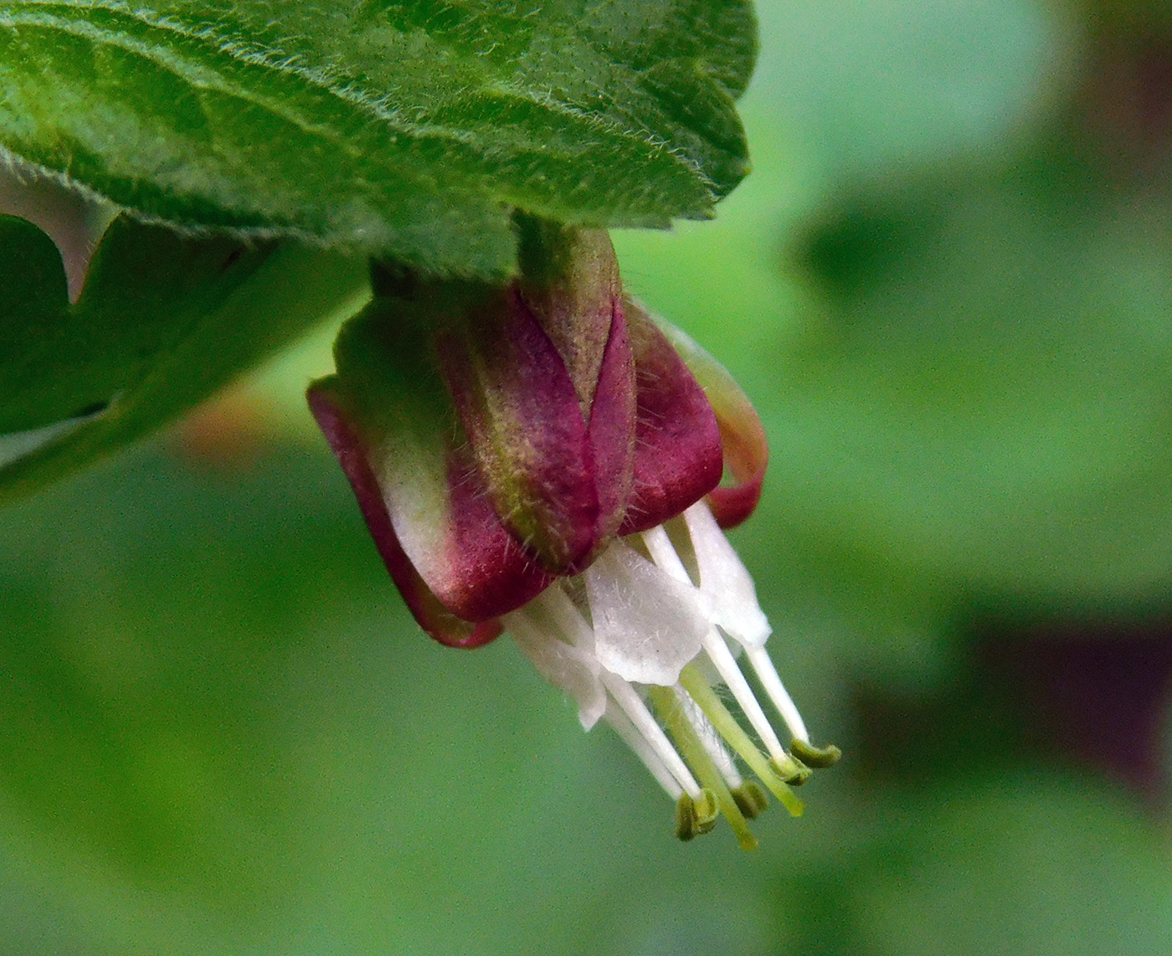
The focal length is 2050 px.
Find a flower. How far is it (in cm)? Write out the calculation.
Pixel: (571, 505)
Edge pixels: (383, 266), (791, 809)
Size in the image = sqrt((791 - 383)^2 + (809 - 266)^2) = 679 px
Real size: about 1.4 cm
Depth = focal length * real size / size in the image = 2050 * 1.4 / 679 = 4.2 cm
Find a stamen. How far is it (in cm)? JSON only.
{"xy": [717, 645], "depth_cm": 4.5}
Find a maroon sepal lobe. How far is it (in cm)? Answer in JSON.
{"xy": [550, 407], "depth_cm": 4.0}
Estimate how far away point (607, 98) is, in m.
0.038
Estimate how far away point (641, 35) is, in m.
0.039
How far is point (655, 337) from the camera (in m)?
0.043
